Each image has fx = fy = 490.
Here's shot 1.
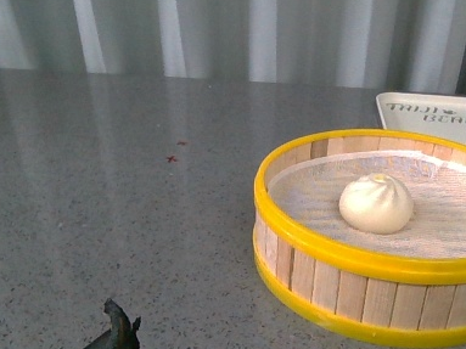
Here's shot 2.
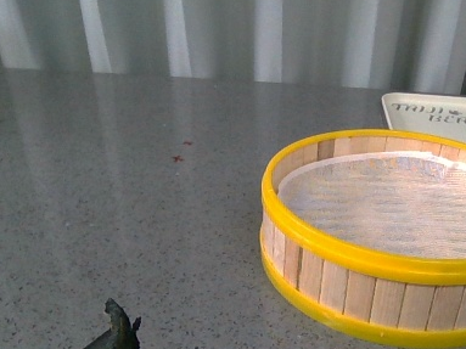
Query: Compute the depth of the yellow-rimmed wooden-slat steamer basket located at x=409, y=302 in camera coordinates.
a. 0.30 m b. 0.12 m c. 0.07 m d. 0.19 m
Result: a
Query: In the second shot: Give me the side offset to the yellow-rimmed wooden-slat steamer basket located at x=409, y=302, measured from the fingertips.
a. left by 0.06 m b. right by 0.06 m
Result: b
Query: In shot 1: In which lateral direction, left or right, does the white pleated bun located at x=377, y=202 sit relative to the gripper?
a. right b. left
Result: a
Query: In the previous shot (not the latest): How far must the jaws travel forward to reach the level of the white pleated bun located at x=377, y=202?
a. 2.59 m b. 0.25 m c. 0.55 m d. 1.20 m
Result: b
